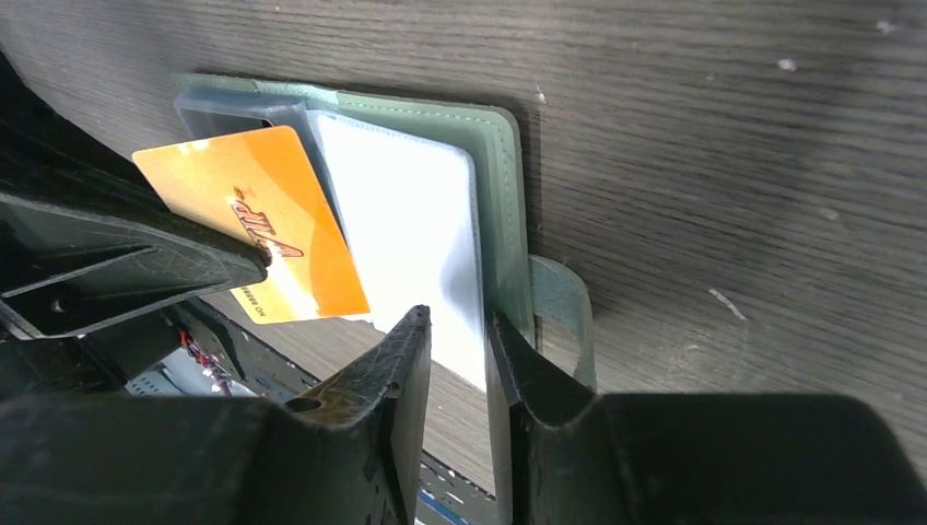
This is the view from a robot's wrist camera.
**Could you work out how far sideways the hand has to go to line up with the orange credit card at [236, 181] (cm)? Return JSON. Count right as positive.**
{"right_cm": -7.2}

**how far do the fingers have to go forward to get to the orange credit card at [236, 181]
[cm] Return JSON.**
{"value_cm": 3.6}

